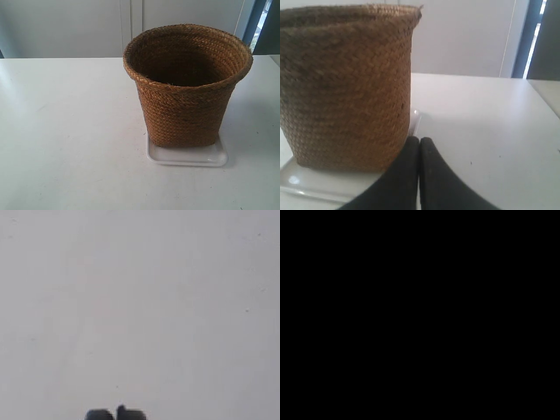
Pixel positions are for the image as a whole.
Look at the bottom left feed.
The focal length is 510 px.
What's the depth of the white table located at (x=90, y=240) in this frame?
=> ~39.5 centimeters
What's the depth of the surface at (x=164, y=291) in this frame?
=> ~33.6 centimeters
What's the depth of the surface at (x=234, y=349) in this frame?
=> ~29.0 centimeters
